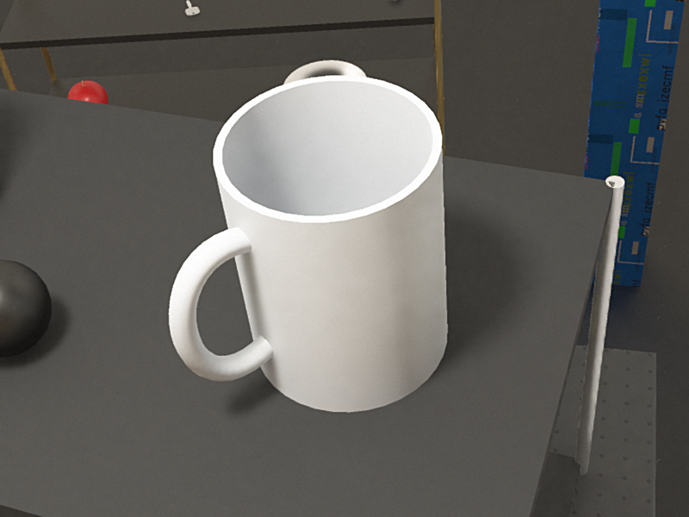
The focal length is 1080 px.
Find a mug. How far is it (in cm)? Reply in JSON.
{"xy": [328, 276], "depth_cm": 38.6}
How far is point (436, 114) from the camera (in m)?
1.825
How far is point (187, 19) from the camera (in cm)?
173.0
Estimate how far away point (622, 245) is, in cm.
199.1
